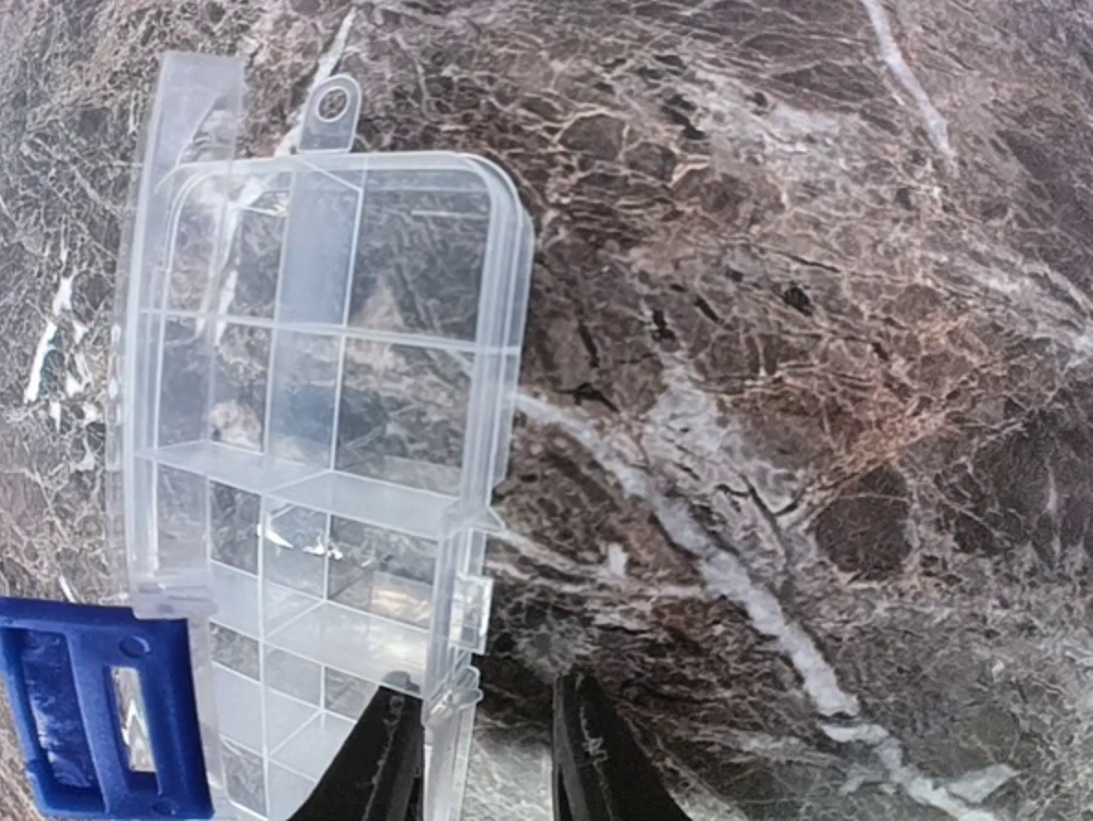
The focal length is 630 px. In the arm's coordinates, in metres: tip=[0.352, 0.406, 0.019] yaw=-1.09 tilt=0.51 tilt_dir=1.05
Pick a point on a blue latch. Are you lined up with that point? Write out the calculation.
Blue latch: pixel (72, 705)
Where the gripper would land: (499, 683)
Gap right in the picture ≈ -0.065 m
Gap up in the picture ≈ -0.003 m
Picture right, in the arm's axes = (cos(yaw), sin(yaw)) = (cos(-1.09), sin(-1.09)) = (0.462, -0.887)
Picture up, in the arm's axes = (-sin(yaw), cos(yaw)) = (0.887, 0.462)
Move = gap right * picture right + gap up * picture up = -0.065 * (0.462, -0.887) + (-0.003) * (0.887, 0.462) = (-0.033, 0.056) m
Goal = tip + move = (0.352, 0.406) + (-0.033, 0.056) = (0.319, 0.462) m
Length of the move = sqrt((-0.033)^2 + 0.056^2) = 0.065 m
Lined up (within 0.02 m)? 0.065 >= 0.02, so no
